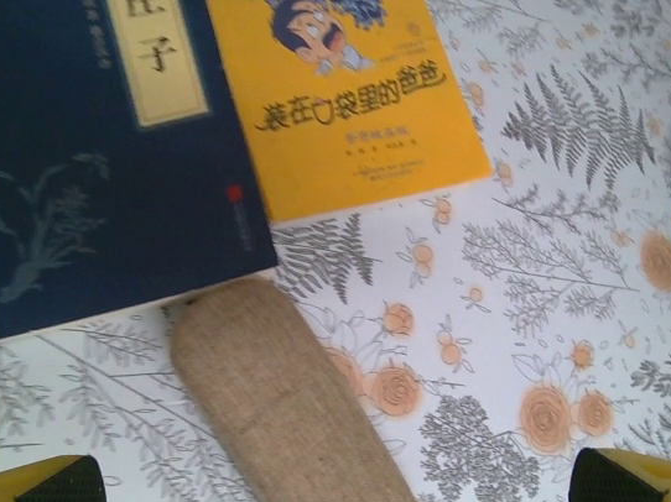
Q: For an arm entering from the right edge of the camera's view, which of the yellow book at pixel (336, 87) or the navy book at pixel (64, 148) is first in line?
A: The yellow book
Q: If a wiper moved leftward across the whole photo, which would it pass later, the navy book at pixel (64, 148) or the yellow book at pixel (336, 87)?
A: The navy book
